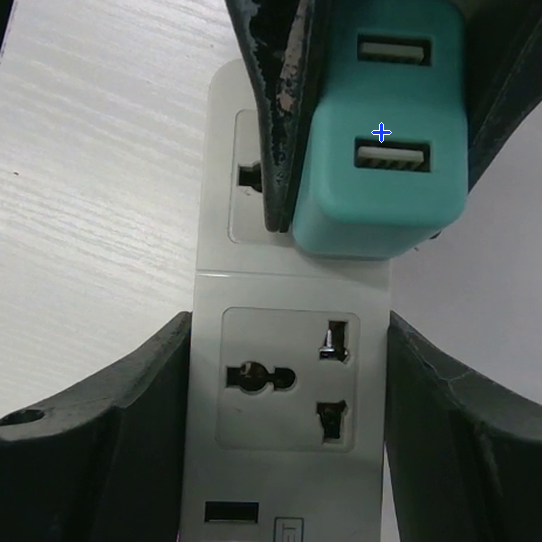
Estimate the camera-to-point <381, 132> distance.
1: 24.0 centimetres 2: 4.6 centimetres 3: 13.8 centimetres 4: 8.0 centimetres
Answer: 4
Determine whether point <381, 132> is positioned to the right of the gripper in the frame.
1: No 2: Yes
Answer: 2
